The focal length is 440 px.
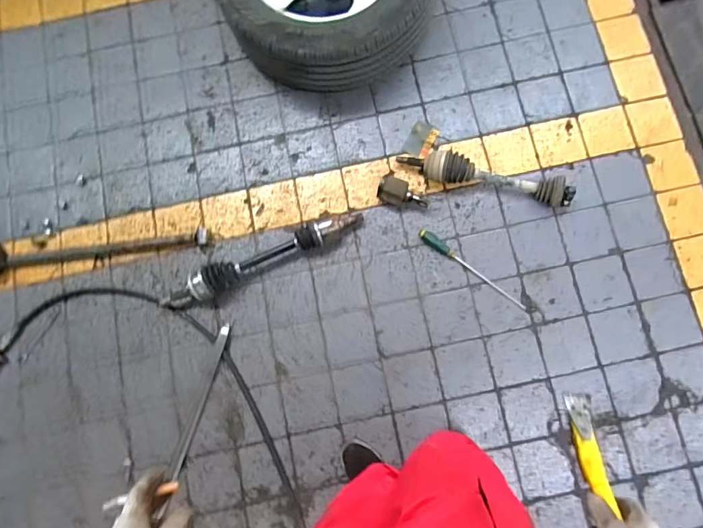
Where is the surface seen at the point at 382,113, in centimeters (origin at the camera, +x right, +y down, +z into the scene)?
(10.6, -48.7, 141.8)

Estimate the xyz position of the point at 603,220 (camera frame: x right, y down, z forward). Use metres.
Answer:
(0.771, -0.132, 1.276)

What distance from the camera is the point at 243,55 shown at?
147.8cm

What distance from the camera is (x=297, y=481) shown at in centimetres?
123.1

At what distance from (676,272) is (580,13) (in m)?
0.929

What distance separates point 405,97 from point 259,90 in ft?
1.561

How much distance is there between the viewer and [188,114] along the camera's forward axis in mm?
1473

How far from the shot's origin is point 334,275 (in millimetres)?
1330

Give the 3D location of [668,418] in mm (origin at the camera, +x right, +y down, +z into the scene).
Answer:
(883, 430, 1146)

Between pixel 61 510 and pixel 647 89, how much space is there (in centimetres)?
218.5

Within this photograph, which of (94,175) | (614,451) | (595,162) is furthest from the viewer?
(94,175)

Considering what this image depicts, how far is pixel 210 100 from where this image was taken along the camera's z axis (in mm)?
1475

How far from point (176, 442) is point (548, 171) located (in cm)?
137.3

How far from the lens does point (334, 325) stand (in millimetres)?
1278

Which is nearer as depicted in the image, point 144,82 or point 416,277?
point 416,277

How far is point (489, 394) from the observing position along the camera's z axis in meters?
1.215

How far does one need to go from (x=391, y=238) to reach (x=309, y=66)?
21.97 inches

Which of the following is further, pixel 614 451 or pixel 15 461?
pixel 15 461

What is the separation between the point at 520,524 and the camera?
54.2 cm

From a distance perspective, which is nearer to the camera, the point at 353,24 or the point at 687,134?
the point at 353,24

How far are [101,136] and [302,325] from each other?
35.66 inches

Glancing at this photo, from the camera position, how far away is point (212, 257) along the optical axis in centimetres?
138.1

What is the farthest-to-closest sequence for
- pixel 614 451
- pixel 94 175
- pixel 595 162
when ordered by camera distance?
pixel 94 175 → pixel 595 162 → pixel 614 451
